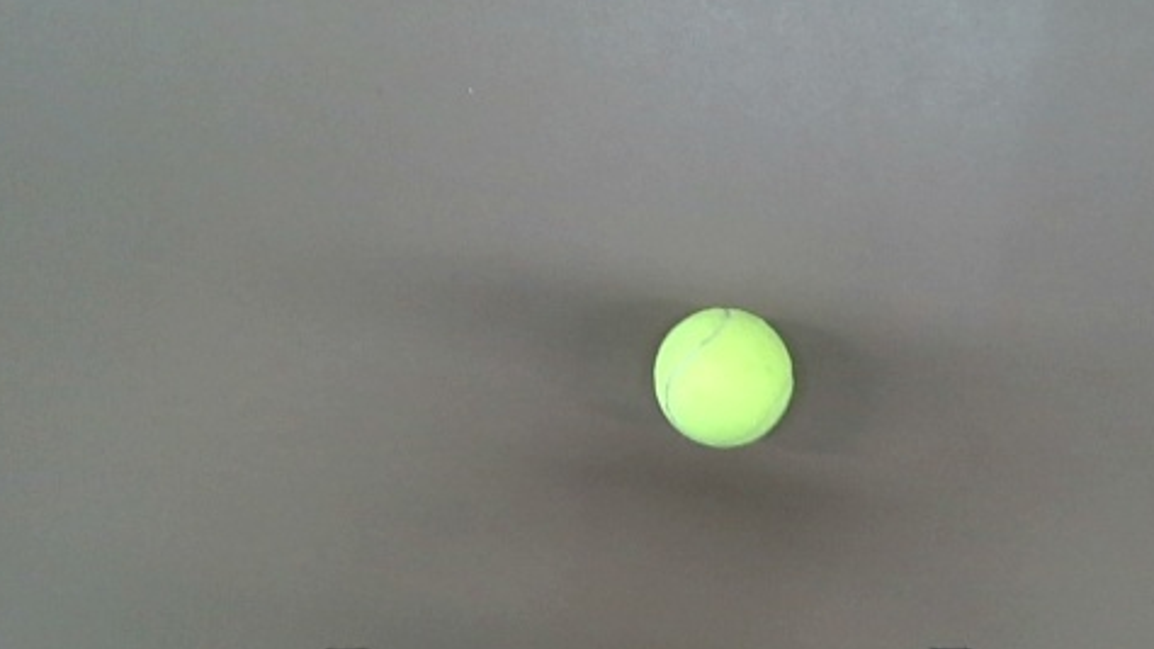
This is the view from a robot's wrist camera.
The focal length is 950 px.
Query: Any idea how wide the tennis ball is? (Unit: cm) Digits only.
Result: 6
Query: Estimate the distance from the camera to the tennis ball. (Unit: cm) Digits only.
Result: 43
